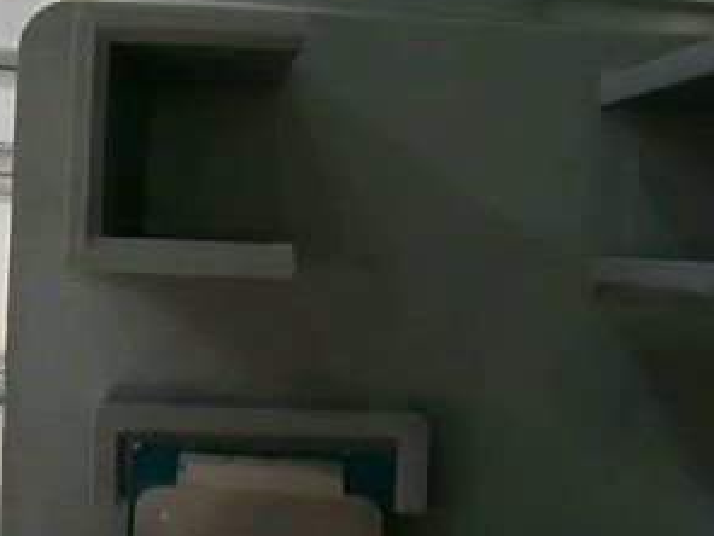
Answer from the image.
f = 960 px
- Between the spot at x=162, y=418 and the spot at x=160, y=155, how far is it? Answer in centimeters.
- 4.7 centimeters.
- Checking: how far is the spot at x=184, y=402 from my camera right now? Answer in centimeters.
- 17.3 centimeters.
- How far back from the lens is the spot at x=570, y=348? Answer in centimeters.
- 18.6 centimeters.
